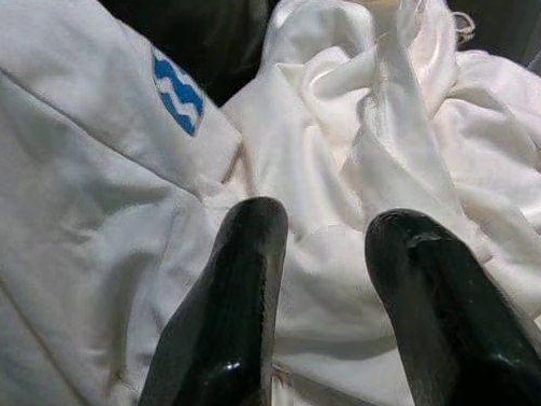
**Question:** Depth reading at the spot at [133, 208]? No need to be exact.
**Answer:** 17 cm

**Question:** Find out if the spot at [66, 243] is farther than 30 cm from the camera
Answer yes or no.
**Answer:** no

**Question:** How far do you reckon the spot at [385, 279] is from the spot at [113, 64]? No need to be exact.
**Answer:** 13 cm

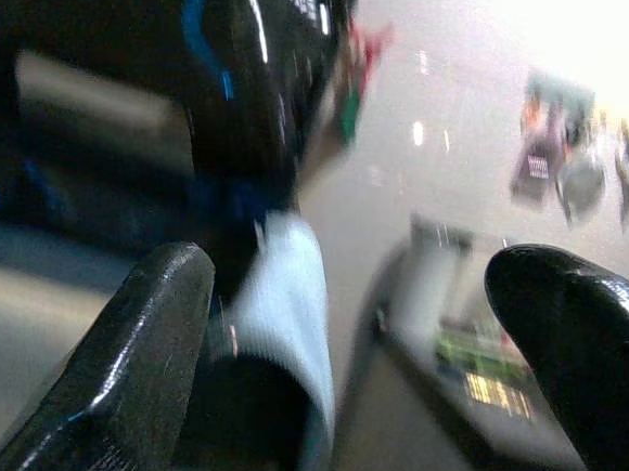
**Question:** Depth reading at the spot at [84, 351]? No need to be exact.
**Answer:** 6 cm

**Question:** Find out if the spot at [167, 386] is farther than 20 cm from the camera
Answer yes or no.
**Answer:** no

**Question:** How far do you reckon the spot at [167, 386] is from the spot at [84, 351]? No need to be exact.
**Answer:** 2 cm

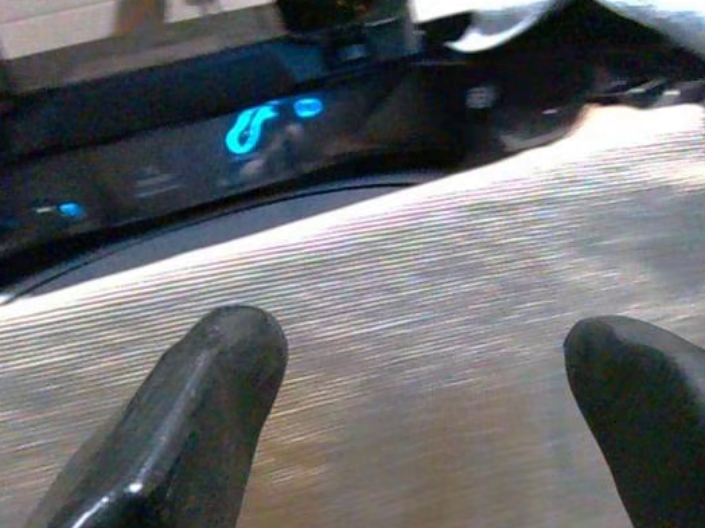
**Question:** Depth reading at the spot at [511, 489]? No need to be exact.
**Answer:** 20 cm

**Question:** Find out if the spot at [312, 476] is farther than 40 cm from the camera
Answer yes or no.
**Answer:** no

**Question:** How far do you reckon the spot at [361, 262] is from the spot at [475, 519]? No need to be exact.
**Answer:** 11 cm

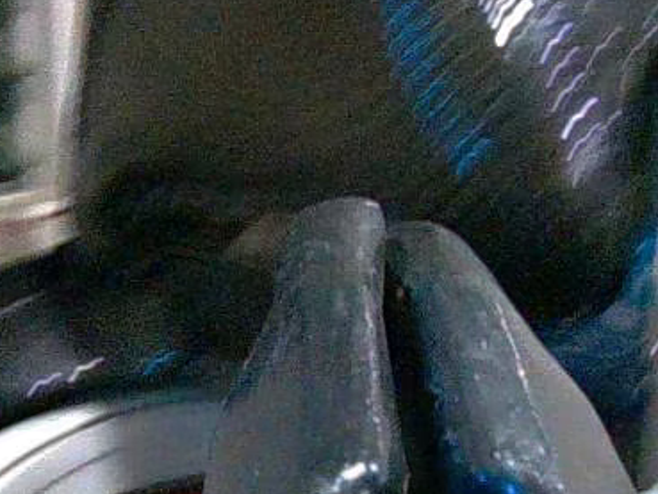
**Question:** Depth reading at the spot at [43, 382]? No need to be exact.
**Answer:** 61 cm

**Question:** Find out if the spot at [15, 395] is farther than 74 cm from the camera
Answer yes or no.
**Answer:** no

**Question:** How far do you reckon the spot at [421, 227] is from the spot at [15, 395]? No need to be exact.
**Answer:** 58 cm

